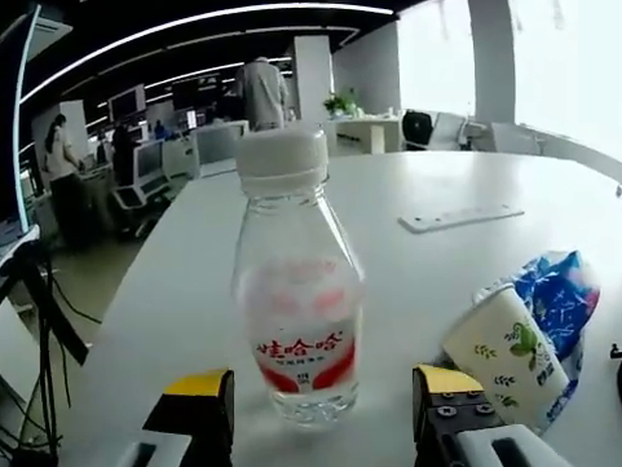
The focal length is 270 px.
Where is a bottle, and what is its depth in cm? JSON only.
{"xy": [299, 283], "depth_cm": 9.7}
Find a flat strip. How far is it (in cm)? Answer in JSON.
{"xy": [459, 216], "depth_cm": 43.1}
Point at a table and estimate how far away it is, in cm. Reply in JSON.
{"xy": [444, 274], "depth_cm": 29.7}
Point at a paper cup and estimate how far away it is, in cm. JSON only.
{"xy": [512, 355], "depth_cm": 12.0}
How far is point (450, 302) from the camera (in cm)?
25.7
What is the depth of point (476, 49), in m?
2.022
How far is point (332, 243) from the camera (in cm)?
10.1
